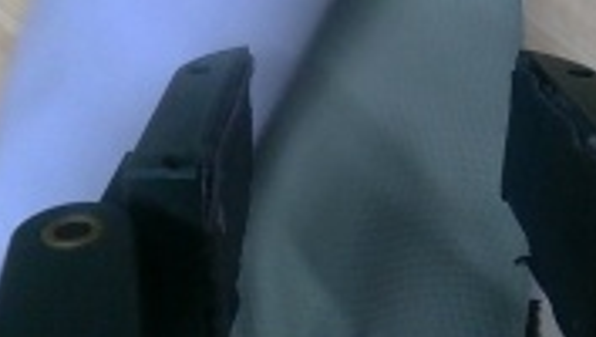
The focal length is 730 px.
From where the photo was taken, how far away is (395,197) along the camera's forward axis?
11.7 centimetres

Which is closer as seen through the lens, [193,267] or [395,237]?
[193,267]

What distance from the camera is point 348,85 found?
129 millimetres

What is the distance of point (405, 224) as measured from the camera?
0.374 ft

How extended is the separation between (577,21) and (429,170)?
70 millimetres

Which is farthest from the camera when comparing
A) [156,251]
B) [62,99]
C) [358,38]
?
[358,38]

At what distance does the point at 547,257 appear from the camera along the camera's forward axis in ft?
0.271

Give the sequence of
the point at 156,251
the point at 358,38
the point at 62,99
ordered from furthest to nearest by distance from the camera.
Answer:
the point at 358,38, the point at 62,99, the point at 156,251

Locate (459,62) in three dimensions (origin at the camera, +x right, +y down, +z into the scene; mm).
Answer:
(29, -19, 129)

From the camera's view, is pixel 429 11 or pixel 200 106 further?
pixel 429 11

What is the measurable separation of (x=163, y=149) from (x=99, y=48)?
36mm

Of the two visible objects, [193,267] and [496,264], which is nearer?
[193,267]

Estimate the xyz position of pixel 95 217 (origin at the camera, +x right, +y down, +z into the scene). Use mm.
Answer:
(-19, 4, 70)

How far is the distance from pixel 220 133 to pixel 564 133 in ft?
0.124

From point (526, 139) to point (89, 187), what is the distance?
5.8cm

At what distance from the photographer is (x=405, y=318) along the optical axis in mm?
106

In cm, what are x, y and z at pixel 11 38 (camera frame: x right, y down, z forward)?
(-6.4, -2.9, 16.3)

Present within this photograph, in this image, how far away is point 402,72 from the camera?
0.129 meters

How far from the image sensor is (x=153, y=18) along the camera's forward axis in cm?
10.3

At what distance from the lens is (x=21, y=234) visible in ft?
0.222

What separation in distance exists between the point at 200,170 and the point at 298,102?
0.060 metres

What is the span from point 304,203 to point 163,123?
0.042m

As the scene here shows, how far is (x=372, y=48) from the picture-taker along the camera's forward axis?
0.132 m
